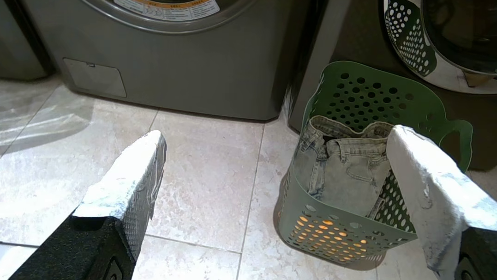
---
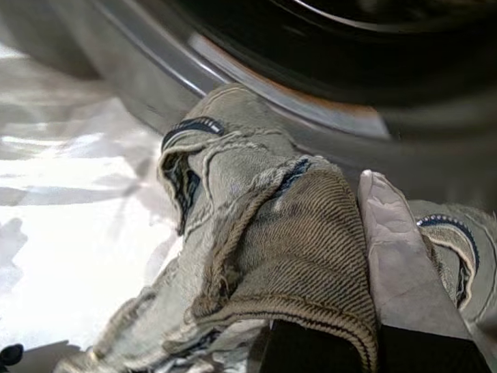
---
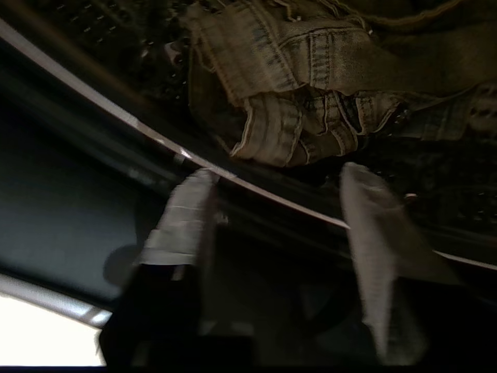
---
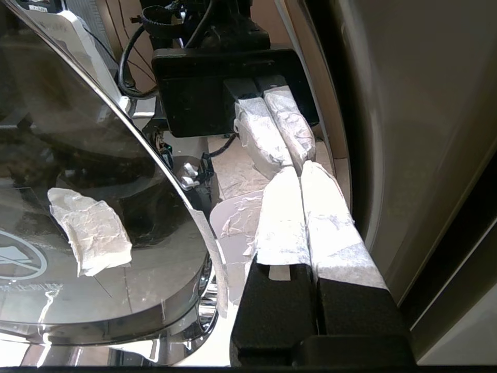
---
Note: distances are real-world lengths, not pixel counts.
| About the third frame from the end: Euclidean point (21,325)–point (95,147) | 329 millimeters |
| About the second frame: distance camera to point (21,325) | 775 millimeters |
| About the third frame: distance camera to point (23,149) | 118 millimeters |
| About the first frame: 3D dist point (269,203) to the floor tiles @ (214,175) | 173 millimeters |
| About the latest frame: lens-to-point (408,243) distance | 224 millimeters |
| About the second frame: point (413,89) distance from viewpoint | 405 millimeters |
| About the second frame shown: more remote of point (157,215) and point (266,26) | point (157,215) |
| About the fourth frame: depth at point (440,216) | 213 millimeters |
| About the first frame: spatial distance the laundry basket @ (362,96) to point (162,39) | 522 millimeters |
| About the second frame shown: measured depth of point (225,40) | 481 millimeters |
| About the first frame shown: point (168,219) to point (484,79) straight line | 814 millimeters |
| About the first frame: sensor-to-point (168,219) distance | 761 millimeters |
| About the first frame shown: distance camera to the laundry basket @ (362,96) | 754 millimeters |
